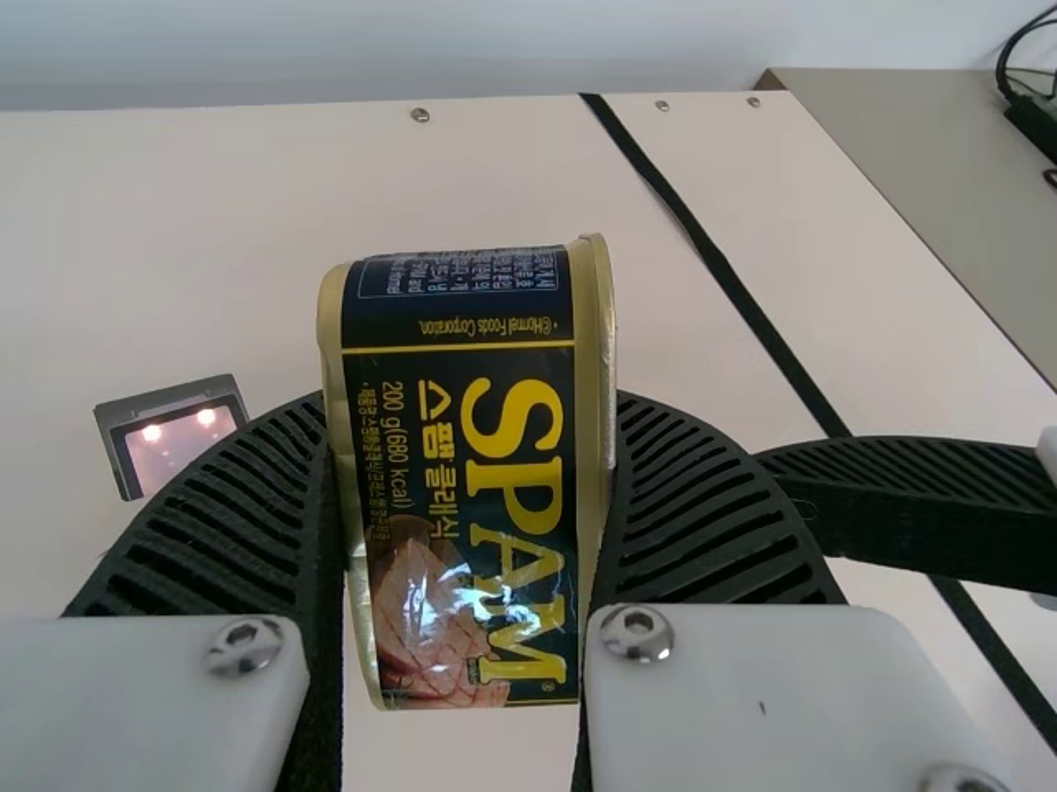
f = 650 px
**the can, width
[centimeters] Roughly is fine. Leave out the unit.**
5

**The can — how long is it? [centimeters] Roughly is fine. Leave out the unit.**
8

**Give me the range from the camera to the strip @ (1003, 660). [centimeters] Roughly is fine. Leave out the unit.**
40

